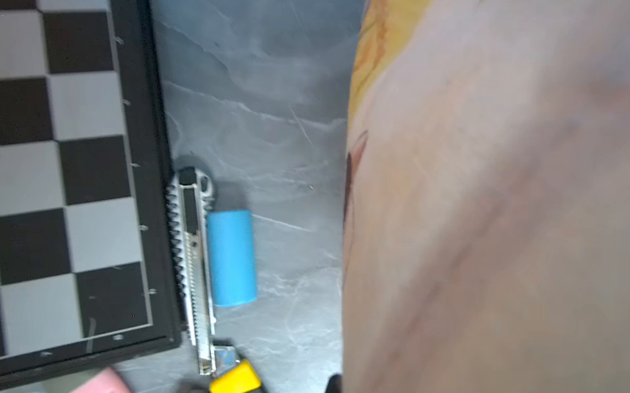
Prompt: Assess if the light blue cylinder at (230,258) is at a larger distance from the camera than the spot at pixel (293,92).
Response: no

Prompt: Which is at a greater distance from the camera, the spot at pixel (144,323) or the spot at pixel (180,388)? Reply in plain English.
Response: Out of the spot at pixel (144,323) and the spot at pixel (180,388), the one further from the camera is the spot at pixel (180,388).

Prompt: how far apart the light blue cylinder at (230,258) and the silver metal knife at (194,265)
(Unit: cm) Reply in plain English.
Response: In the real scene, the light blue cylinder at (230,258) and the silver metal knife at (194,265) are separated by 2.4cm, point to point.

Prompt: If you measured from the camera, would the spot at pixel (318,54) or the silver metal knife at (194,265) be closer? Reply in plain English.
Response: In the depth comparison of the spot at pixel (318,54) and the silver metal knife at (194,265), the closer one is the silver metal knife at (194,265).

Prompt: How much is the distance from the spot at pixel (293,92) to the spot at pixel (180,388)? (Unit: cm) Reply in plain English.
Response: In the real scene, the spot at pixel (293,92) and the spot at pixel (180,388) are separated by 21.3cm, point to point.

